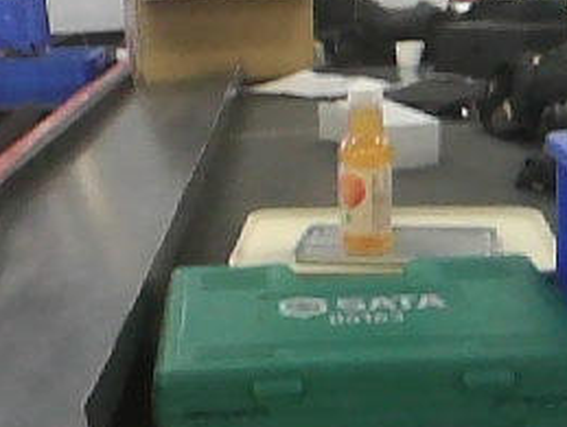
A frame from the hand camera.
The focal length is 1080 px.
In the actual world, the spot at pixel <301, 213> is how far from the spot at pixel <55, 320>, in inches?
It's about 19.3 in.
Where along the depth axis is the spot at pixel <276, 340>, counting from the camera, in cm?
84.9 cm, roughly.
